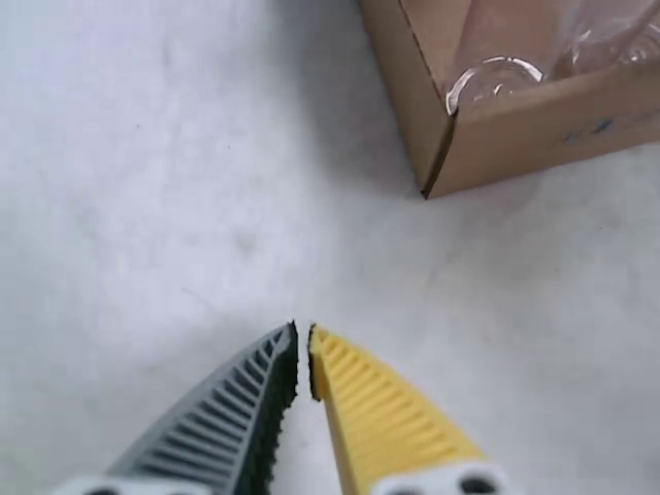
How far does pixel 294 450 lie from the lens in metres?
0.160

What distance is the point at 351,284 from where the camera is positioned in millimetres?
172

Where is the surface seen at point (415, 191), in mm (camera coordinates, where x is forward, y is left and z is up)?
(181, -32, 23)

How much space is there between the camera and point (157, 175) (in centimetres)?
18.6

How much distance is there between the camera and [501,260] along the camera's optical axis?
0.169m

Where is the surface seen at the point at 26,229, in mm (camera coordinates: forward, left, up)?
(186, 121, 8)

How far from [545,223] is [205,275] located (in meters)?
0.128

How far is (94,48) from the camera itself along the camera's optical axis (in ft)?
0.662

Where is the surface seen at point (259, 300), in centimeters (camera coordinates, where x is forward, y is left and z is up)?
(17.2, 2.7, -1.9)

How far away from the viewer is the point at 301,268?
0.174 m

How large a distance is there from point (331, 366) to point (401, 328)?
0.056 meters

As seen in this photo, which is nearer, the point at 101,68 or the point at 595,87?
the point at 595,87

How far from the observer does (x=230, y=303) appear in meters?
0.173

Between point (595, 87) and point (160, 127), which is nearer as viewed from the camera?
point (595, 87)

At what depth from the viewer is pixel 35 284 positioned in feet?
0.591

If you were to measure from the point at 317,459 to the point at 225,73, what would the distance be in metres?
0.154

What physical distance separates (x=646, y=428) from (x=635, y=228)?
0.228ft

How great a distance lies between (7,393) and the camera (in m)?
0.170

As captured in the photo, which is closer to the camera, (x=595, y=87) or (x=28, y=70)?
(x=595, y=87)

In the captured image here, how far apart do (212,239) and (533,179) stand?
0.124 meters

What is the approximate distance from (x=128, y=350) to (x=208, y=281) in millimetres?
38
